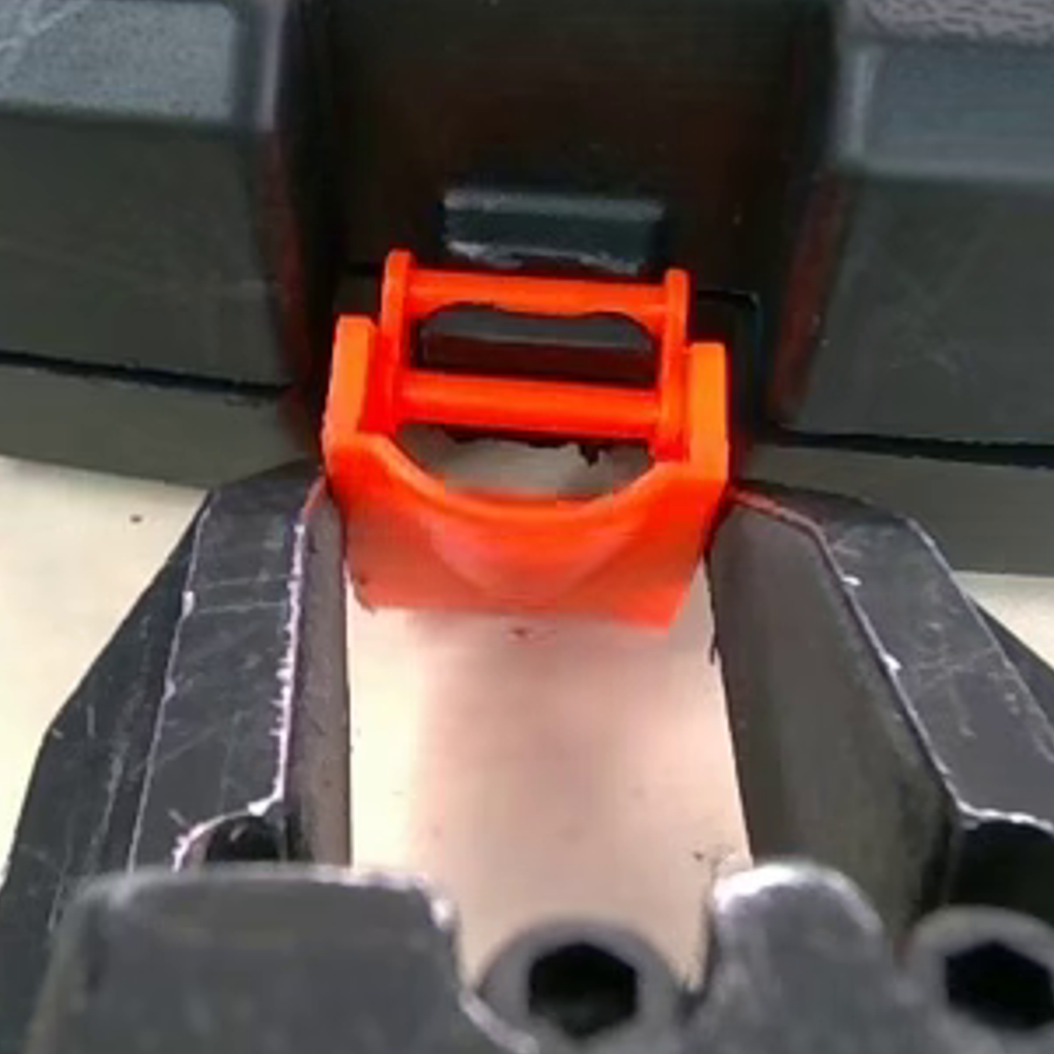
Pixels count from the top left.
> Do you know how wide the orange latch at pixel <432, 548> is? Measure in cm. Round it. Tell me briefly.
3 cm or so.
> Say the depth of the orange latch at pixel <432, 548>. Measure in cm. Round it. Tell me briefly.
Somewhere near 10 cm.
